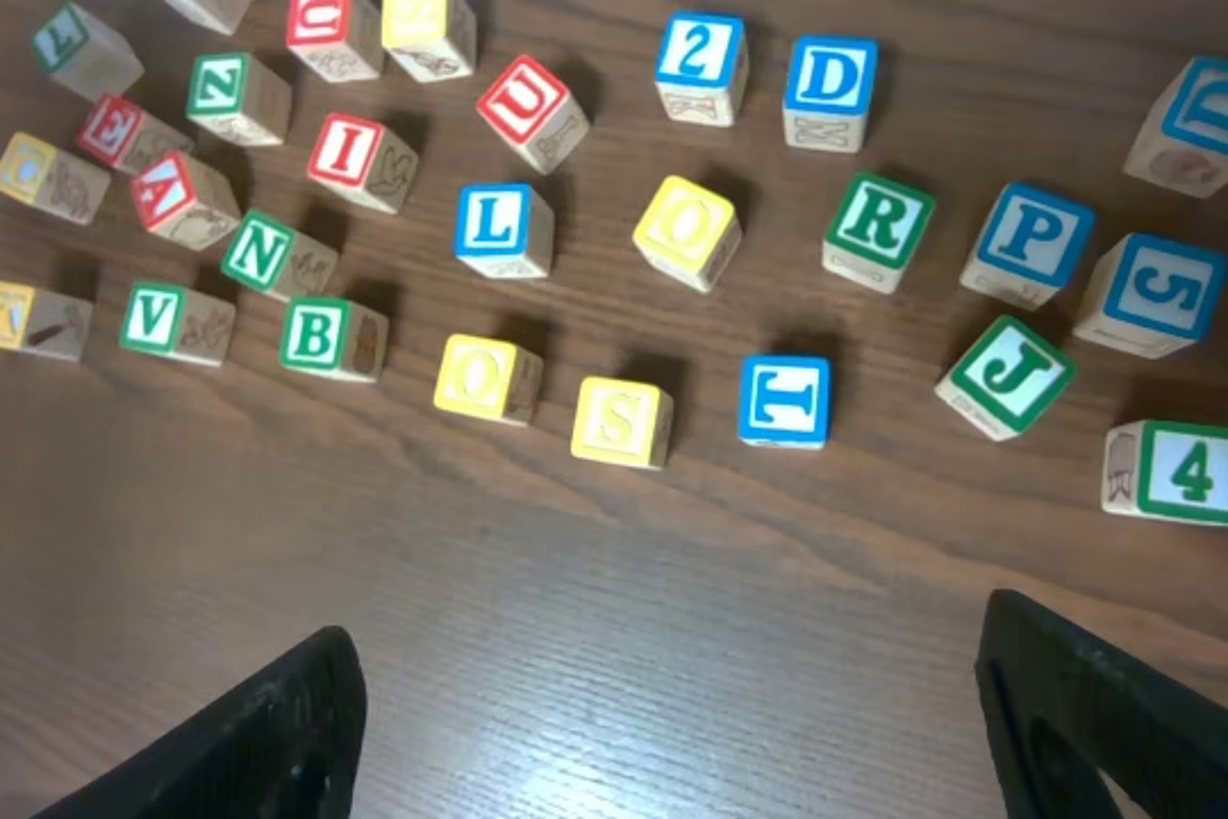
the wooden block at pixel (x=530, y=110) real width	40 mm
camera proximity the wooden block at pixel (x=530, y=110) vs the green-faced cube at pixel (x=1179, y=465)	The green-faced cube
